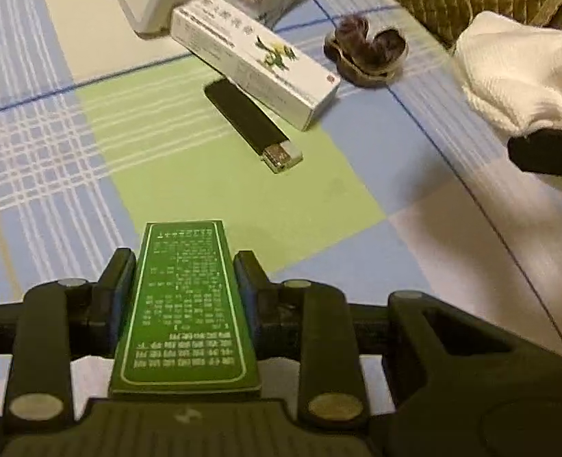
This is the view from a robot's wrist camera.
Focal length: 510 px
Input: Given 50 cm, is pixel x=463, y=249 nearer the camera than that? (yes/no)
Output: Yes.
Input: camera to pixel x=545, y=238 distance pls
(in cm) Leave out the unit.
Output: 35.3
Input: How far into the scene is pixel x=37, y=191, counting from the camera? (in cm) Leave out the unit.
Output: 27.9
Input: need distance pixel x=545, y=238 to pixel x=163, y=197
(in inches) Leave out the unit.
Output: 11.0
